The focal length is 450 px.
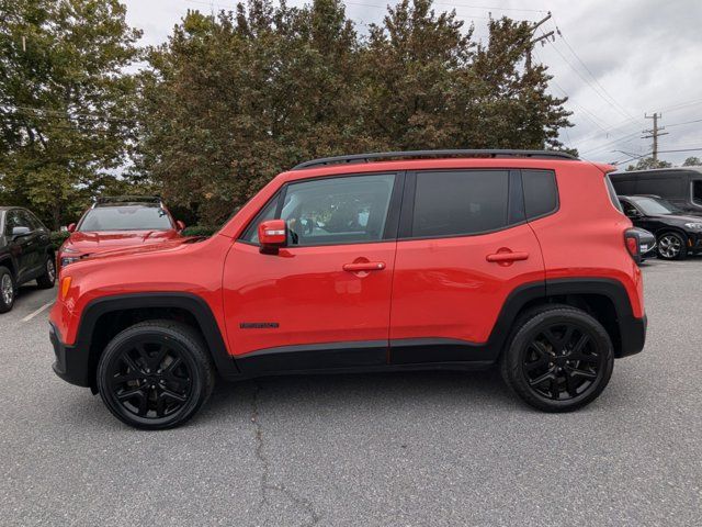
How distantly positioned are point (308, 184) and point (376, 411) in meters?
1.66

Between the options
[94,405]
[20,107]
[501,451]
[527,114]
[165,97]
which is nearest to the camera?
[501,451]

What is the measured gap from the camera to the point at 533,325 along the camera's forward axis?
2.99 meters

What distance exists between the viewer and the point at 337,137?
12.3 metres

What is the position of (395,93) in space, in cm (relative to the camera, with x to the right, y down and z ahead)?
(153, -583, 1537)

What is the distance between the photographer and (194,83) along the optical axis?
1240cm

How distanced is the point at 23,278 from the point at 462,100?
12.2 metres

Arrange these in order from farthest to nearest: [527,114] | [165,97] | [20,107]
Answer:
[20,107] > [527,114] > [165,97]

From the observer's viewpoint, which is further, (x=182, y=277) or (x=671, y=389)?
(x=671, y=389)

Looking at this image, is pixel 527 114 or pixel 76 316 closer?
pixel 76 316

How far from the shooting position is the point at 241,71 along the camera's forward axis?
11734mm

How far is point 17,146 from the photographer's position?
2167 centimetres

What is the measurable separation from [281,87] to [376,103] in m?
4.31

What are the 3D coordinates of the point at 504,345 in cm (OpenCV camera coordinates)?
(105, 56, 308)

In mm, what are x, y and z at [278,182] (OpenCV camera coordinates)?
(-501, -554, 3070)

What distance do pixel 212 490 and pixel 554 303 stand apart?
2469mm

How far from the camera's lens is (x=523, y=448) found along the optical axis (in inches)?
104

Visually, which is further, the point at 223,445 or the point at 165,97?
the point at 165,97

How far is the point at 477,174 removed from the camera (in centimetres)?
311

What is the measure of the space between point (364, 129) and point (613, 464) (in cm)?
1336

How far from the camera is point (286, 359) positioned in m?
2.96

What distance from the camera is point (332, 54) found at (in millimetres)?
13148

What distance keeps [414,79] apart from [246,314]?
1252cm
